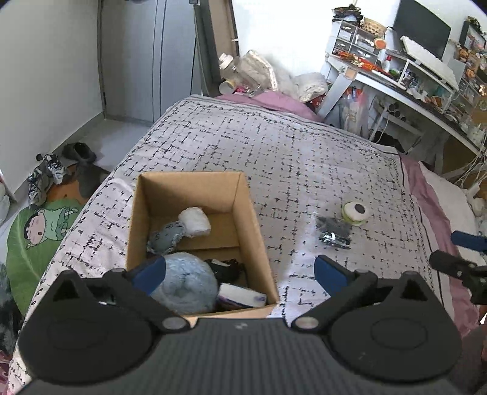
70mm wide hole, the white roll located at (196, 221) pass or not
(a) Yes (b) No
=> a
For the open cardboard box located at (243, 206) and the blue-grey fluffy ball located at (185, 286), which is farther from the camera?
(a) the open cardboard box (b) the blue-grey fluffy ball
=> a
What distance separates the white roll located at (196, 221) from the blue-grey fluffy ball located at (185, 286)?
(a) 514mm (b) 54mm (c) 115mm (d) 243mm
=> c
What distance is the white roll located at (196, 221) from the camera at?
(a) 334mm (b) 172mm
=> a
